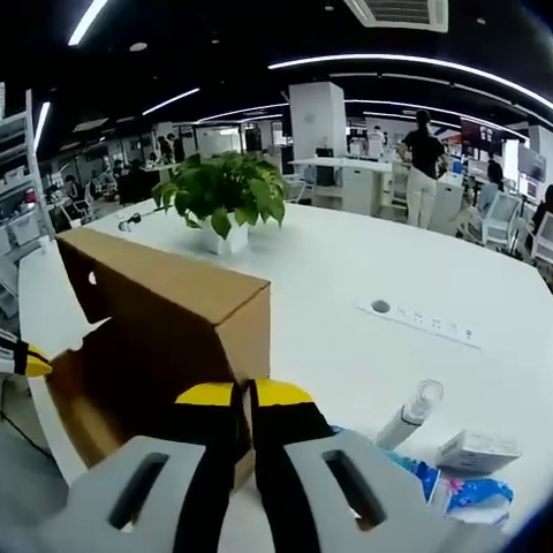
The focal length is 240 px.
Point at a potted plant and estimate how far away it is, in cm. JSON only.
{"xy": [221, 192], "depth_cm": 57.9}
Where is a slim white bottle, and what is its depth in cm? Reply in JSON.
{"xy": [408, 419], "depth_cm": 16.5}
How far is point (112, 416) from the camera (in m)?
0.28
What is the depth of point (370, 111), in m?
4.62
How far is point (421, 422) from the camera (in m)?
0.15
